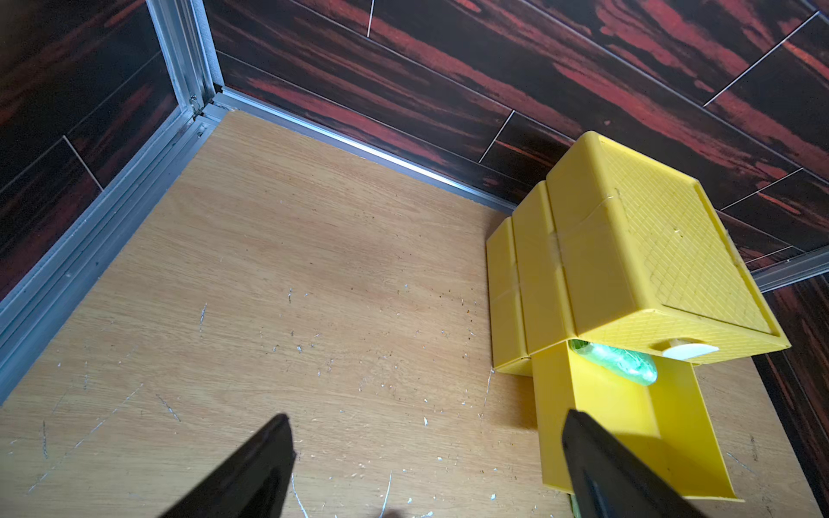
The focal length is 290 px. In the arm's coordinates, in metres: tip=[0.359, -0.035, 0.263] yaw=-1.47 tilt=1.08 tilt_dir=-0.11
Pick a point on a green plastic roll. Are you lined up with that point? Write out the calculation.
Green plastic roll: pixel (631, 364)
Going straight down, the gripper lands at: (331, 450)
Error right in the picture ≈ 0.307 m
Error up in the picture ≈ 0.080 m
Picture right, in the arm's axes = (cos(yaw), sin(yaw)) = (cos(-1.47), sin(-1.47)) = (0.101, -0.995)
Picture up, in the arm's axes = (-sin(yaw), cos(yaw)) = (0.995, 0.101)
Move = error right * picture right + error up * picture up = 0.307 * (0.101, -0.995) + 0.080 * (0.995, 0.101) = (0.111, -0.297) m
Goal = tip + move = (0.359, -0.035) + (0.111, -0.297) = (0.470, -0.332) m
Distance to move = sqrt(0.111^2 + (-0.297)^2) = 0.317 m
Lined up (within 0.02 m)? 0.317 >= 0.02, so no
